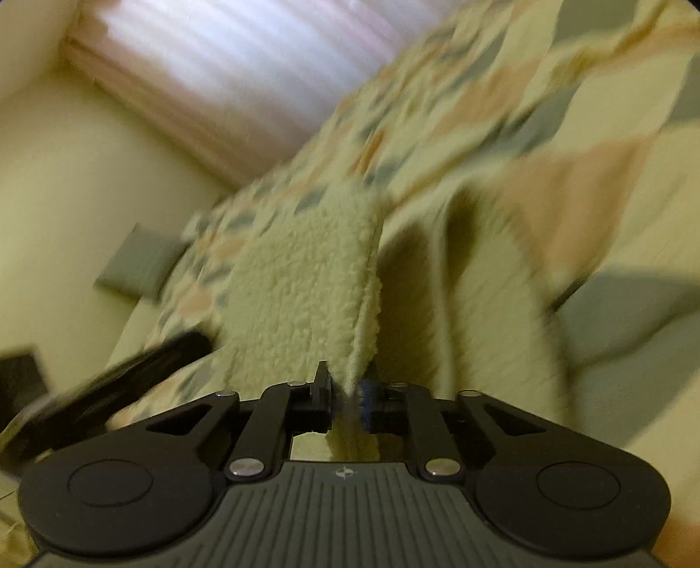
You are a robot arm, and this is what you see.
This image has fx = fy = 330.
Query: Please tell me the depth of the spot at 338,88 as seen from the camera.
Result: ~1.690 metres
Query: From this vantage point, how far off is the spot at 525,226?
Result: ~0.229 metres
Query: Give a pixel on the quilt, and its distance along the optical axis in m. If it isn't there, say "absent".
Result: 548,181, 0.232 metres
